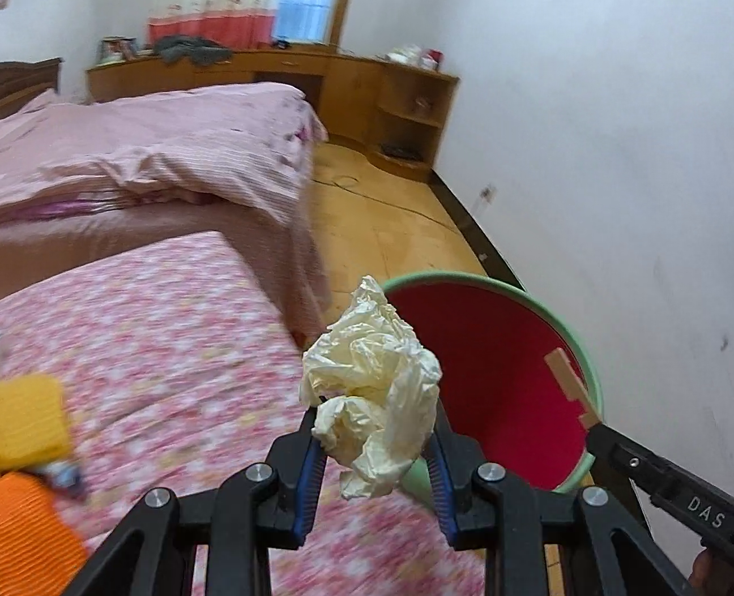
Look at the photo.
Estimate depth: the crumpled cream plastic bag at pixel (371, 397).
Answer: Approx. 100 millimetres
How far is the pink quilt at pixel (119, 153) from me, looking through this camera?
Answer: Approx. 645 millimetres
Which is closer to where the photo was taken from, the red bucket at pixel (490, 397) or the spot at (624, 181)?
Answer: The red bucket at pixel (490, 397)
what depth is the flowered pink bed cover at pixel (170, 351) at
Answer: Approx. 241 millimetres
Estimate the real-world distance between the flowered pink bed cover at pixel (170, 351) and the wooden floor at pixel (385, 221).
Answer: Approx. 1621 millimetres
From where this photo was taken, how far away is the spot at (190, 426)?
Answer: Approx. 198 millimetres
